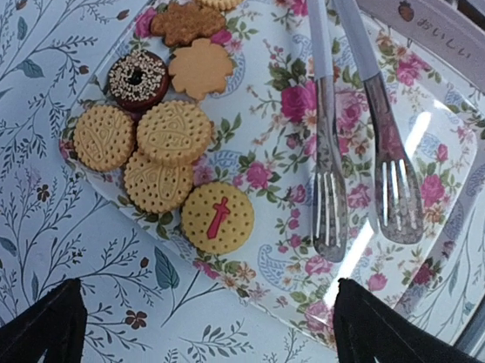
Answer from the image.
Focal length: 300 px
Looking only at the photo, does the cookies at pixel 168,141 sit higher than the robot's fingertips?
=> yes
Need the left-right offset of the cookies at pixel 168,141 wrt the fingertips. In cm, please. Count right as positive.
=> -2.5
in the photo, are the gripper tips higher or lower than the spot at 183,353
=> higher
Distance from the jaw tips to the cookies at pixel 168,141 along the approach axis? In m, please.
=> 0.105
